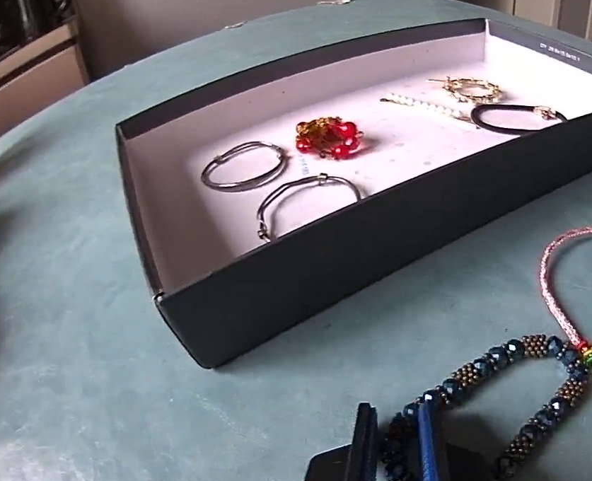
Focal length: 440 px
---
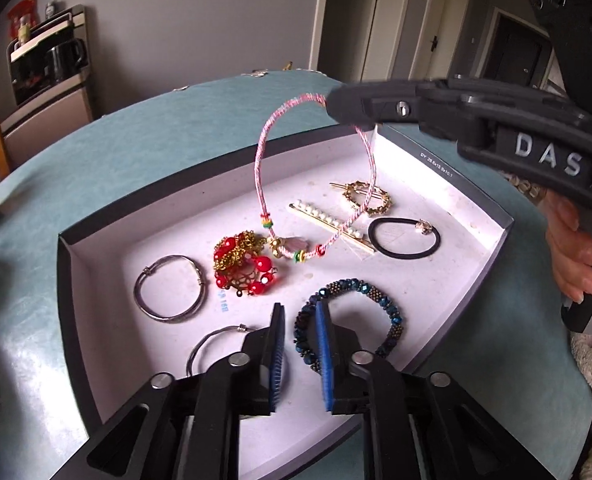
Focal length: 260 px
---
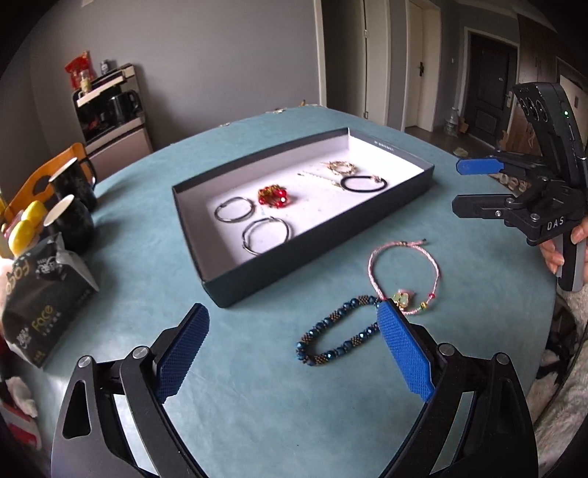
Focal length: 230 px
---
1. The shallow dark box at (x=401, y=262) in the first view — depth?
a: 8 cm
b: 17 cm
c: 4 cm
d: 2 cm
b
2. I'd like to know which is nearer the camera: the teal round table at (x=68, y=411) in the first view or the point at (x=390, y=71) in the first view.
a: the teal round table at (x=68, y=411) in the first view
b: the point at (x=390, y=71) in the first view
a
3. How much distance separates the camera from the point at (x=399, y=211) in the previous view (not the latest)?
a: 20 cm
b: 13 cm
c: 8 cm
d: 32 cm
a
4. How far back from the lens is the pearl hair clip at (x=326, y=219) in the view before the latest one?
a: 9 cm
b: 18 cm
b
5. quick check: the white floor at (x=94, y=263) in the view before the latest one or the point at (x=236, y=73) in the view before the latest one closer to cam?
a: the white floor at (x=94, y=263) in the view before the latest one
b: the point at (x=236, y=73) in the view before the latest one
a
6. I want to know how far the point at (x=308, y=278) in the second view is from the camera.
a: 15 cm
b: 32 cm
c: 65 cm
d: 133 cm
a
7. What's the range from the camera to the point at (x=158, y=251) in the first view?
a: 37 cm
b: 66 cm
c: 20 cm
c
